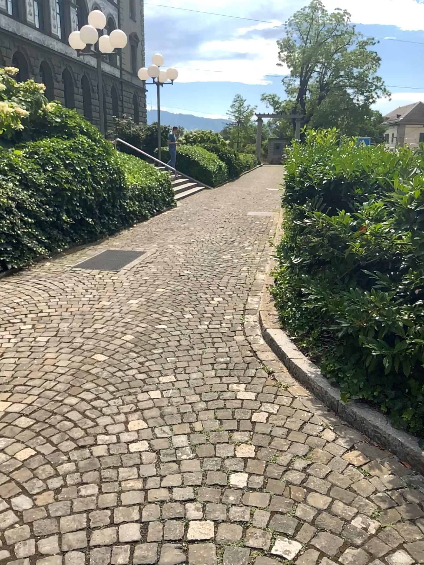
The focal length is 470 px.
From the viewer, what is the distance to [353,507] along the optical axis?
194 centimetres

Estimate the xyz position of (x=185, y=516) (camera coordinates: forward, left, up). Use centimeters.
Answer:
(190, 10, -97)

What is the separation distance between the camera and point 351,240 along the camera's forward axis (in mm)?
3045

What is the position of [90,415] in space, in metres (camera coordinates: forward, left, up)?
(2.68, 0.69, -0.79)

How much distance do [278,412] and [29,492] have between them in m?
1.36

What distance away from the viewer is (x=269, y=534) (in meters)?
1.81

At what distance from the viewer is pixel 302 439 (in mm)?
2426

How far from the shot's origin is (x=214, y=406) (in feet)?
9.18

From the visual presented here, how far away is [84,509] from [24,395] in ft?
3.81

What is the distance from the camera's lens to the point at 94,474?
2162mm

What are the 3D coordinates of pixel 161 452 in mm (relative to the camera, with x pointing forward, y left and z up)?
(2342, 249, -878)

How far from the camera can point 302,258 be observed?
381 cm

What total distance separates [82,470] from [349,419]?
1423 mm

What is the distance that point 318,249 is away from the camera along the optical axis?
3627 mm

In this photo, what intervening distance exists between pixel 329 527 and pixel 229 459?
22.7 inches

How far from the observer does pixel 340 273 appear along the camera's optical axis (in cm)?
329

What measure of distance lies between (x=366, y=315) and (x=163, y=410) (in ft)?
4.31
